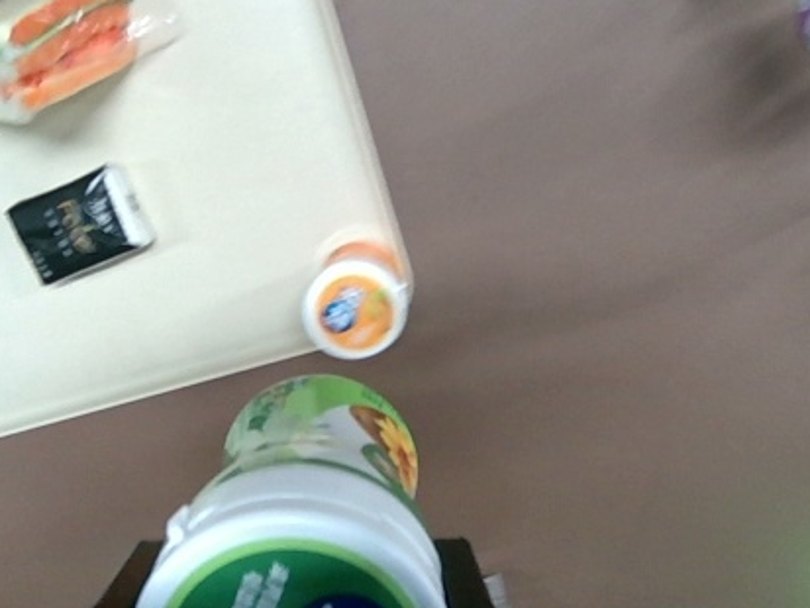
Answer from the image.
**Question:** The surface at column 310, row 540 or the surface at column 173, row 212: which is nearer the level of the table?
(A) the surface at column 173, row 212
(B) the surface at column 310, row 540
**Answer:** A

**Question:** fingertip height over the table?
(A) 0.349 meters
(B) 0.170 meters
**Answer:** A

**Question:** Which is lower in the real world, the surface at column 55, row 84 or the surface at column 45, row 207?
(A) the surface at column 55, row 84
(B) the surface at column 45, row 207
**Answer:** B

